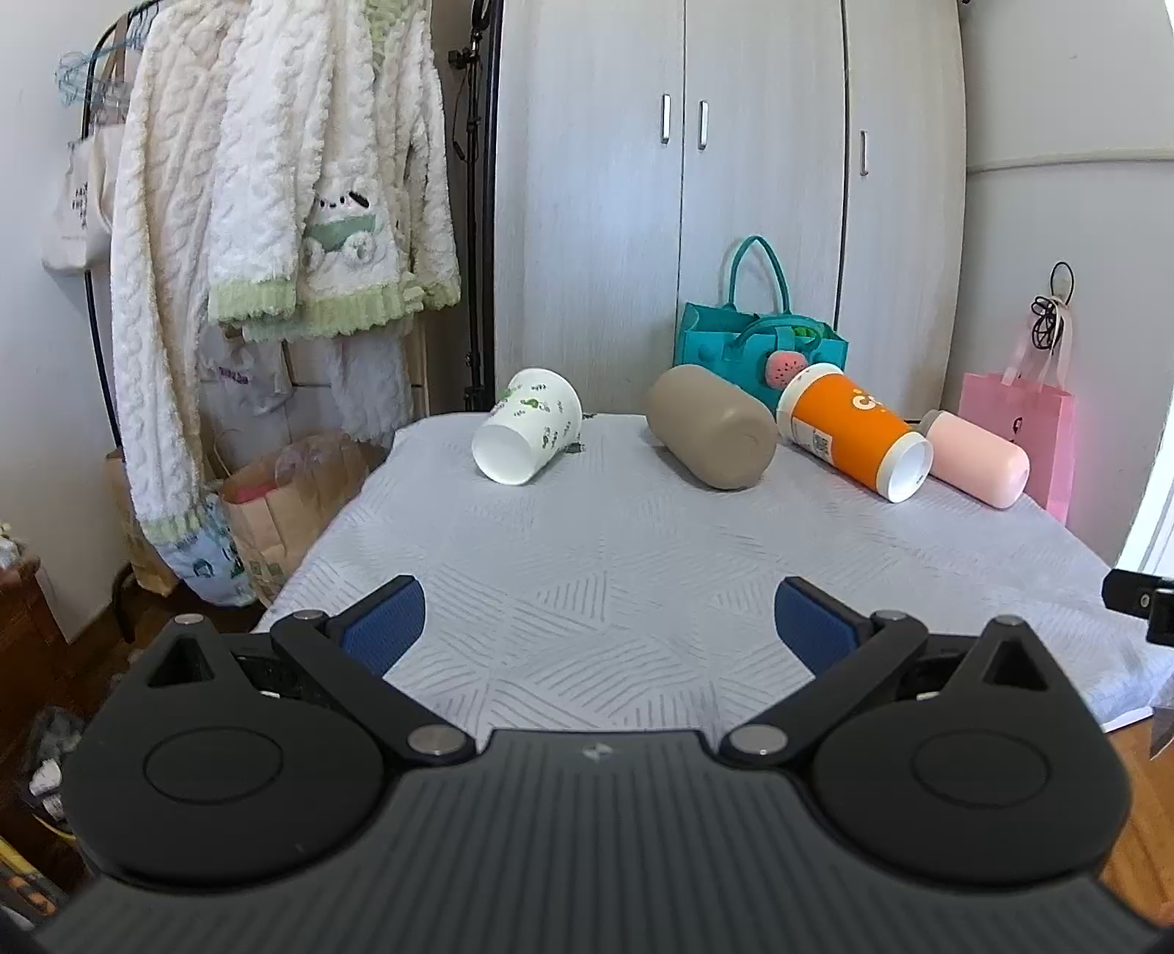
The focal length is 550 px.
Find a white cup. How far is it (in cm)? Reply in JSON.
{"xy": [526, 437], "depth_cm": 38.1}
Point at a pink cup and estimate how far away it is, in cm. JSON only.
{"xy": [976, 457], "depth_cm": 39.6}
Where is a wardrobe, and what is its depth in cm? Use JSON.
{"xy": [732, 183], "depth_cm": 91.7}
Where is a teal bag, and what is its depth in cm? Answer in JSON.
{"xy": [759, 339], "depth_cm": 84.0}
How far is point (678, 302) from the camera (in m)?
0.999
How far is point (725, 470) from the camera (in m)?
0.393
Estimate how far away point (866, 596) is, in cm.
28.4
